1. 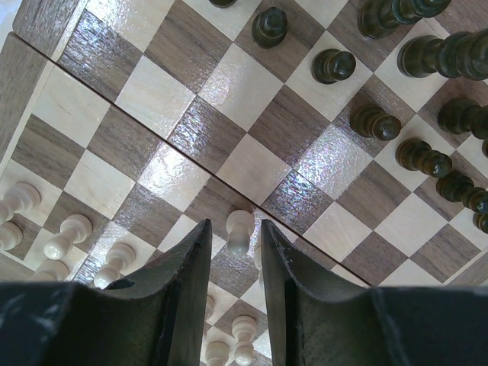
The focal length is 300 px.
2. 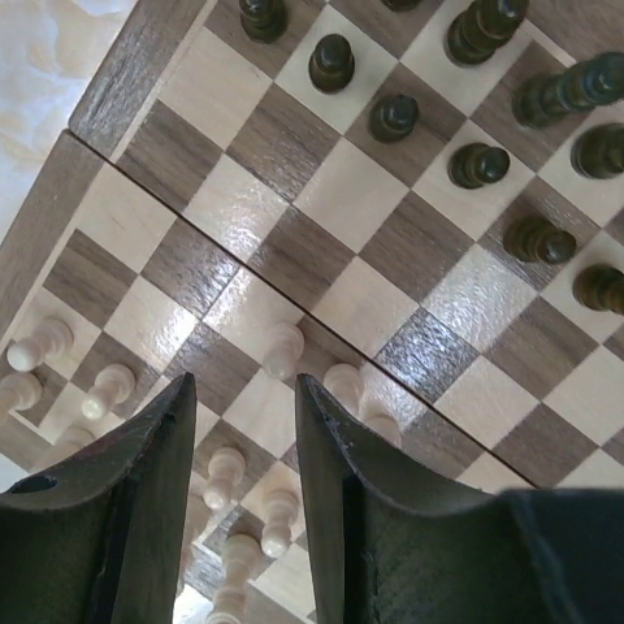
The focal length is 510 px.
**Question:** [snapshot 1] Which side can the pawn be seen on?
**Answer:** right

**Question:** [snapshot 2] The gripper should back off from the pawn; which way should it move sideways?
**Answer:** right

